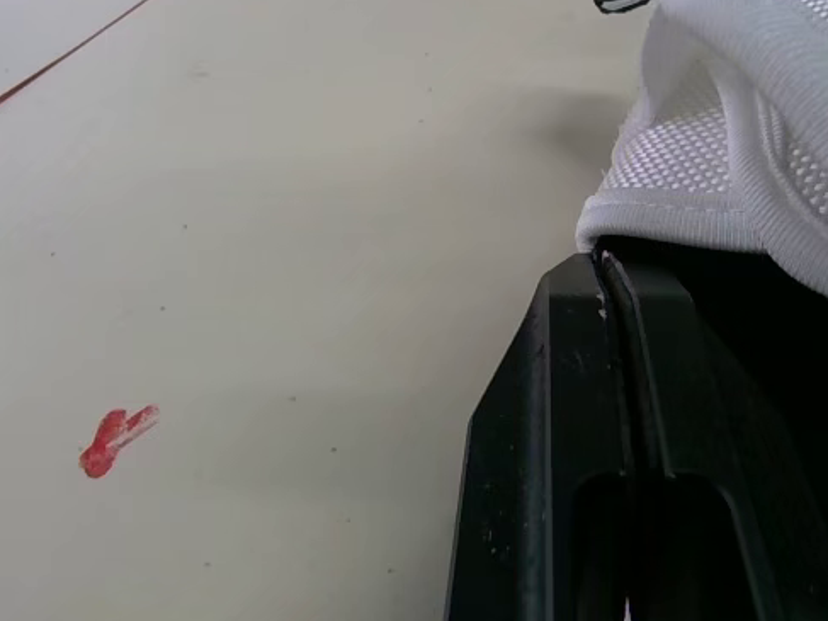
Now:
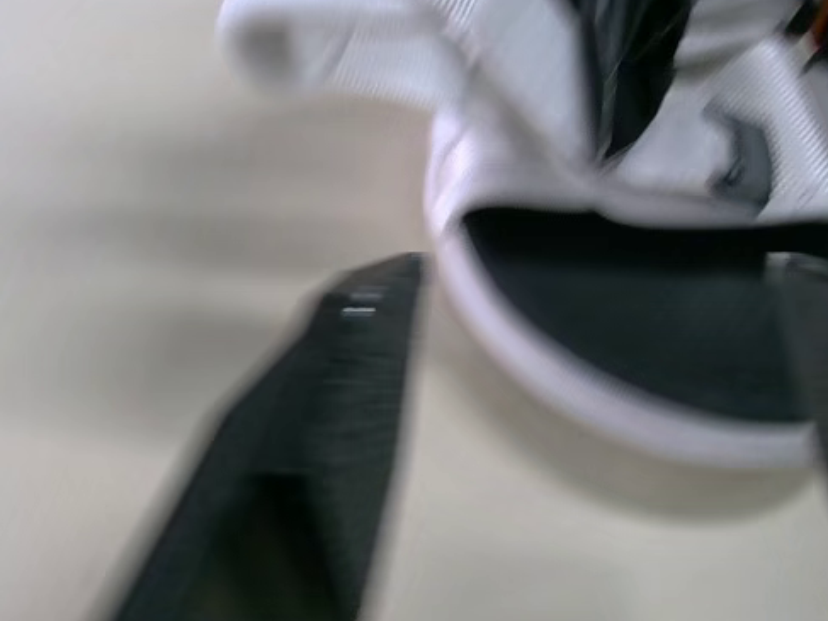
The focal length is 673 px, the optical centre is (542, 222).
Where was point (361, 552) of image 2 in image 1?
on the gripper
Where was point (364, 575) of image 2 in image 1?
on the gripper
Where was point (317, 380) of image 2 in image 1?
on the gripper
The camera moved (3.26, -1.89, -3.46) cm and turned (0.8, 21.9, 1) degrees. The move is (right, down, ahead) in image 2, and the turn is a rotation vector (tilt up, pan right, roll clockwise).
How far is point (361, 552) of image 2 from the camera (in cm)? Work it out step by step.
In image 1: it moves with the camera, so can't triangulate
Estimated depth ~ 7.1 cm
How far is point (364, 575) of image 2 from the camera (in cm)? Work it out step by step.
In image 1: it moves with the camera, so can't triangulate
Estimated depth ~ 7.4 cm
